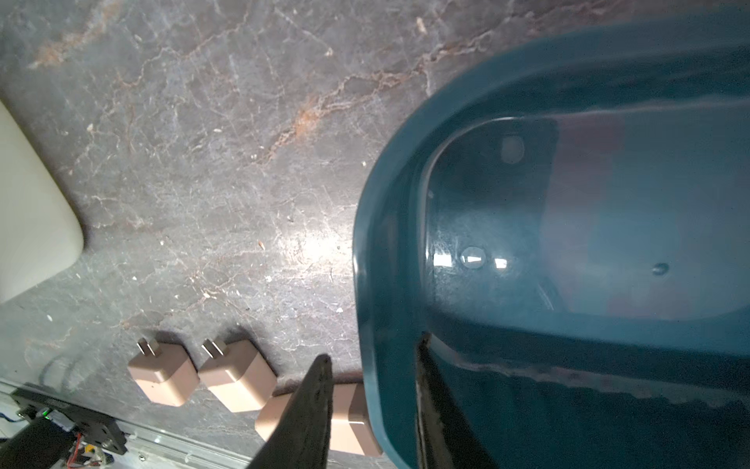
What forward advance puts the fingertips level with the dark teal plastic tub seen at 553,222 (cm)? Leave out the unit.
4.8
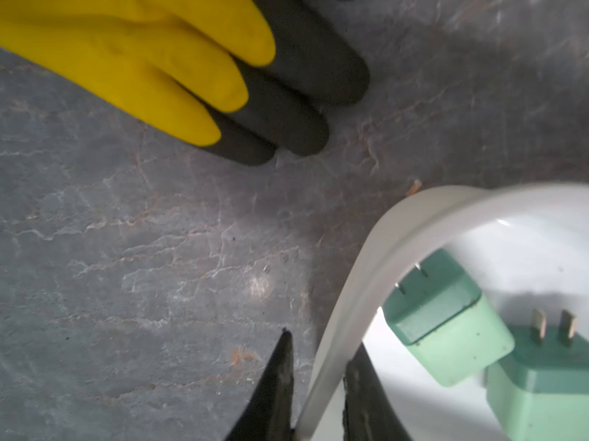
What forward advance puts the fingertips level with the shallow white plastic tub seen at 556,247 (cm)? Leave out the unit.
3.6
